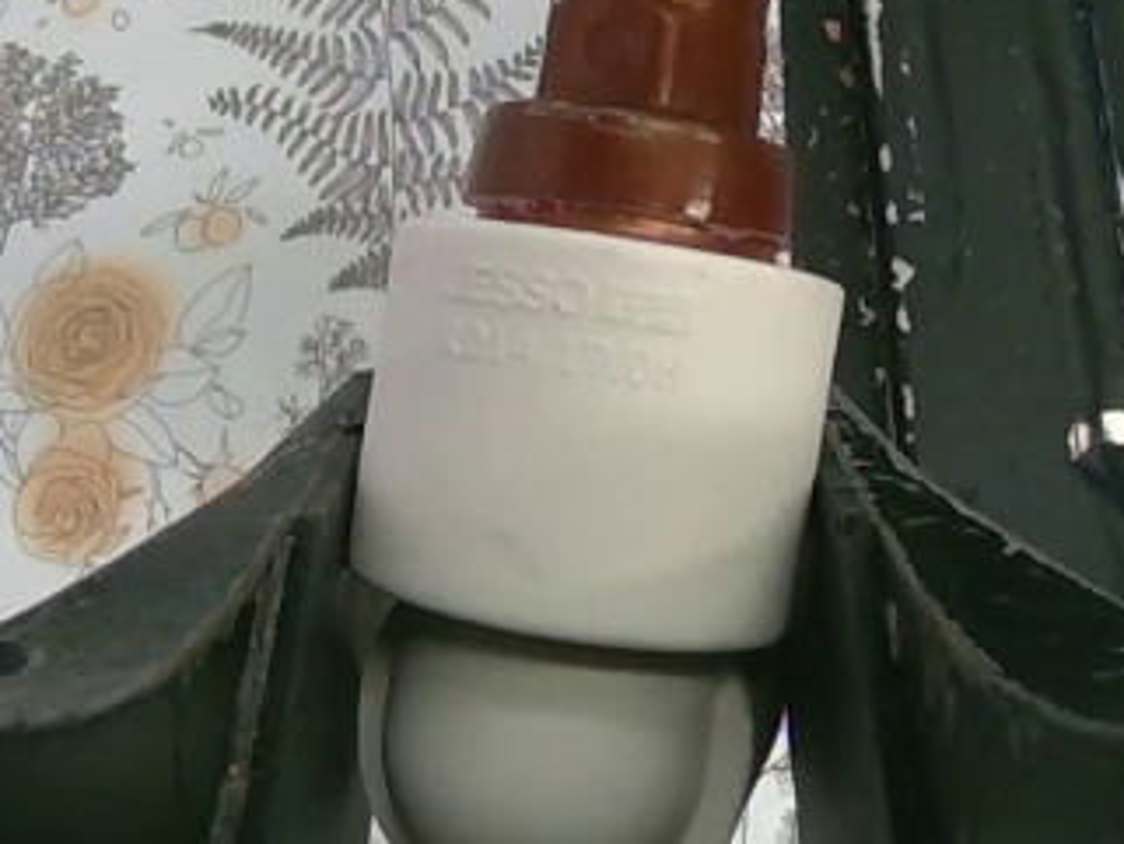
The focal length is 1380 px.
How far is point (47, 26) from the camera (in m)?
0.377
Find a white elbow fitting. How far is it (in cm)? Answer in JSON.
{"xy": [593, 446], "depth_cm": 9.7}
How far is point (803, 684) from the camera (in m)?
0.123
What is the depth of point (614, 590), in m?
0.097
